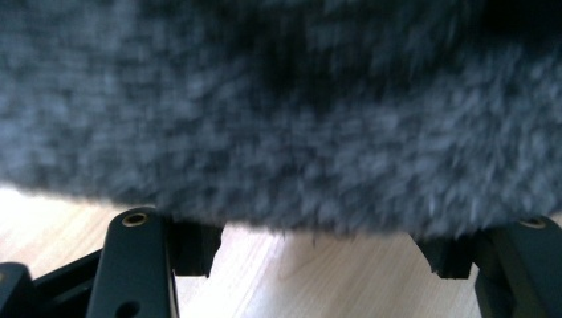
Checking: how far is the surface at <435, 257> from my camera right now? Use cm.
It's about 8.2cm away.
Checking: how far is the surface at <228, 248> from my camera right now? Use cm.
It's about 17.0cm away.
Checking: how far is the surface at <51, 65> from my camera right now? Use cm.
It's about 5.5cm away.
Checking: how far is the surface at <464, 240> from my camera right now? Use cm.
It's about 7.6cm away.
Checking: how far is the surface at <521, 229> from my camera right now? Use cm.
It's about 6.4cm away.
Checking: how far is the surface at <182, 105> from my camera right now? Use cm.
It's about 5.6cm away.
